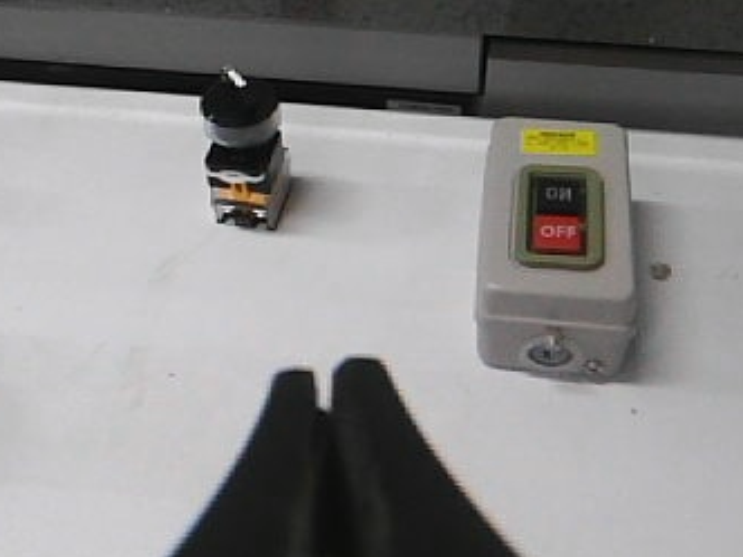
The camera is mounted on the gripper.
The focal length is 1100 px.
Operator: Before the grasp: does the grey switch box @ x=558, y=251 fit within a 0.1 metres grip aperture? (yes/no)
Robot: yes
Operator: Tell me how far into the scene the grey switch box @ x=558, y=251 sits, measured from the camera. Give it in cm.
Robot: That's 41.9 centimetres.
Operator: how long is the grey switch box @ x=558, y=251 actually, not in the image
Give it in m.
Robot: Somewhere around 0.107 metres.
